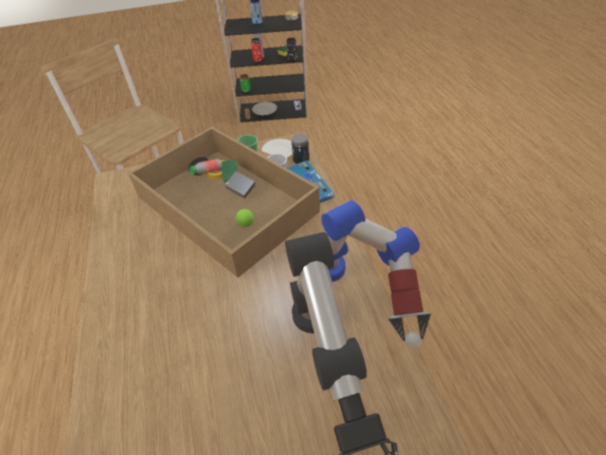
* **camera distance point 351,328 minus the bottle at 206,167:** -1.3 ft
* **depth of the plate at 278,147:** 6.0 ft
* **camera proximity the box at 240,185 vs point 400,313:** point 400,313
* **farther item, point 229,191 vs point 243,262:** point 229,191
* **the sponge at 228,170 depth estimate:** 5.4 ft
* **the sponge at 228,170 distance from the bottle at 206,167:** 0.3 ft
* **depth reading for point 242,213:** 4.8 ft
